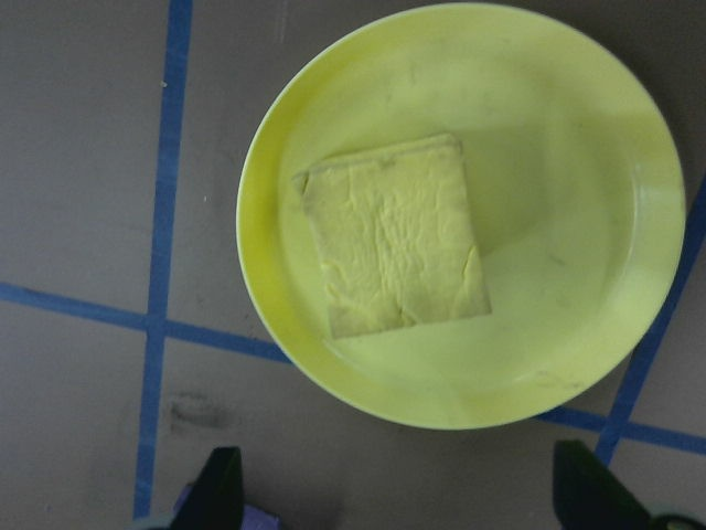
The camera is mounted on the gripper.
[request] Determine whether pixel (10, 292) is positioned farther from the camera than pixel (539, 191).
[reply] yep
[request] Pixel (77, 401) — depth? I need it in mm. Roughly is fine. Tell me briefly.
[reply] Pixel (77, 401) appears at a camera distance of 280 mm.
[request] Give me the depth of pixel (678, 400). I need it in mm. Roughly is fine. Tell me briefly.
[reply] The picture puts pixel (678, 400) at a depth of 247 mm.
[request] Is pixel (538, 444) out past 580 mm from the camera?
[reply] nope
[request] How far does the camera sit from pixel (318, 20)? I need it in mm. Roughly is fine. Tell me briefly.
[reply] Pixel (318, 20) lies at roughly 211 mm from the camera.
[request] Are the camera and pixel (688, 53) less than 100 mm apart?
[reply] nope
